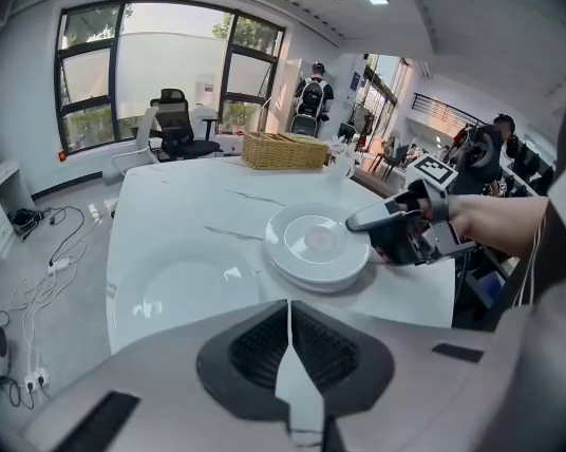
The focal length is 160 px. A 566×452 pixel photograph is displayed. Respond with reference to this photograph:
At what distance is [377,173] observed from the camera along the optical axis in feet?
9.804

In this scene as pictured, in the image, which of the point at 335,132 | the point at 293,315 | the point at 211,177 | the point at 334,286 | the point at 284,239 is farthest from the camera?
the point at 335,132

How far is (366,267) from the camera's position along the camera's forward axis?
24.0cm

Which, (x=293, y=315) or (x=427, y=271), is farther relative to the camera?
(x=427, y=271)

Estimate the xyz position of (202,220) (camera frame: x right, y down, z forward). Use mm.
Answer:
(-133, -9, 248)

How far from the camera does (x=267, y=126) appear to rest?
111.56 inches

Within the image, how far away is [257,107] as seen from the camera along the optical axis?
8.562 ft

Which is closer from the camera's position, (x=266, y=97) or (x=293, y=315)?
(x=293, y=315)

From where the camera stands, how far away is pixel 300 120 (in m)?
1.715

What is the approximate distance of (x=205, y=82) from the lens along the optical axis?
1.559 meters

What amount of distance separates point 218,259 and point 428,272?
0.390 metres

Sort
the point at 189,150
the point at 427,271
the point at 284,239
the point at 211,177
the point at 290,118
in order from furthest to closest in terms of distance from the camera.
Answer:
the point at 290,118 → the point at 189,150 → the point at 211,177 → the point at 427,271 → the point at 284,239

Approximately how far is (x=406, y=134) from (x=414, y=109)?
878 millimetres

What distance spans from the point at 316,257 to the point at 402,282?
0.172 m

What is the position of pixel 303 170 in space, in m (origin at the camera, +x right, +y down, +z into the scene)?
(0.073, -0.198, 0.546)

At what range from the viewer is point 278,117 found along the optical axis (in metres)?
2.543

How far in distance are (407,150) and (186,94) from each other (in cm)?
372.9

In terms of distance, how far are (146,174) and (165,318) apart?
375 millimetres

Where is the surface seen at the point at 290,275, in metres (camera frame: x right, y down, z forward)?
(0.009, 0.058, 0.184)

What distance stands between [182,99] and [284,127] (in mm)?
1656

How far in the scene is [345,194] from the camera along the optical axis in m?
0.457

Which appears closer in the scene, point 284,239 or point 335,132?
point 284,239

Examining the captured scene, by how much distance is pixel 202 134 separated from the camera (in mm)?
1855
